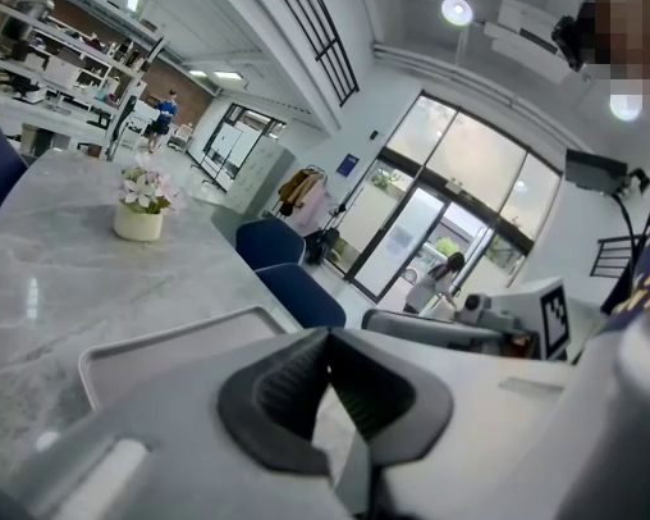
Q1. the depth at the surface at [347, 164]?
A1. 3640 millimetres or so.

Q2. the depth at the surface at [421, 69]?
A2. 2660 millimetres or so.

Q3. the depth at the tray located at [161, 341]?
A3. 251 millimetres or so.

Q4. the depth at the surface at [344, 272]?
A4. 3970 millimetres or so.

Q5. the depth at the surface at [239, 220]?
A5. 3584 millimetres or so.

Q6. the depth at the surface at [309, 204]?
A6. 3509 millimetres or so.

